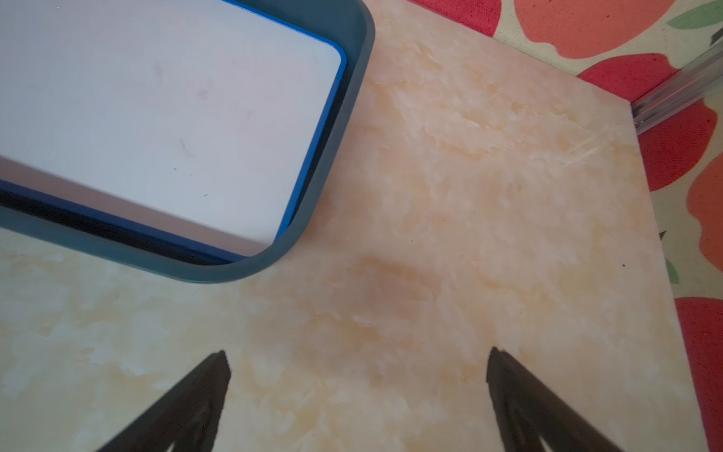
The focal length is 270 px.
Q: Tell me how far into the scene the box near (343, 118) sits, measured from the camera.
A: 18.3 centimetres
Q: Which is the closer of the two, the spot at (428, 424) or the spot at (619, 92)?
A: The spot at (428, 424)
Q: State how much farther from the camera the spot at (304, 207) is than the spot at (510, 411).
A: 7.2 centimetres
